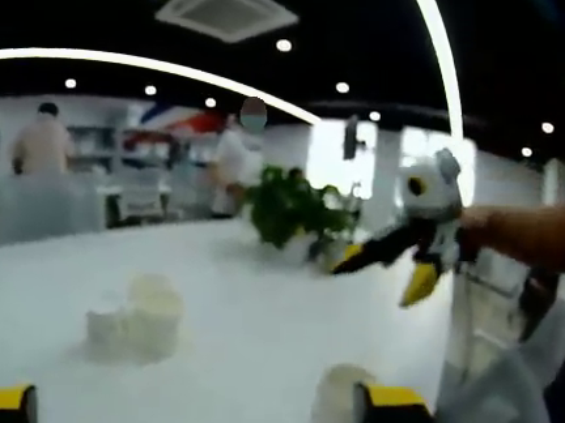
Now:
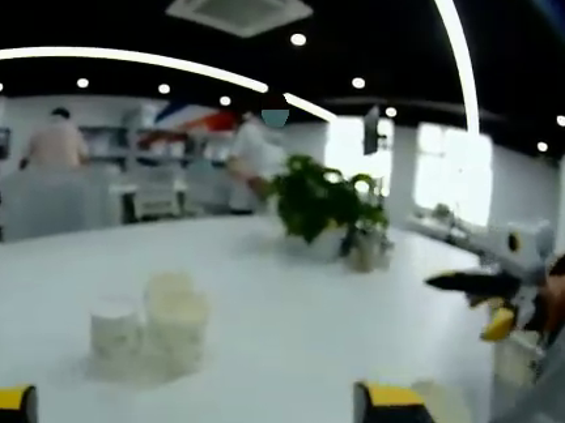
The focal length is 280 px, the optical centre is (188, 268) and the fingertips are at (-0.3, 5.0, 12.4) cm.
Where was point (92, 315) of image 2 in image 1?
[87, 312]
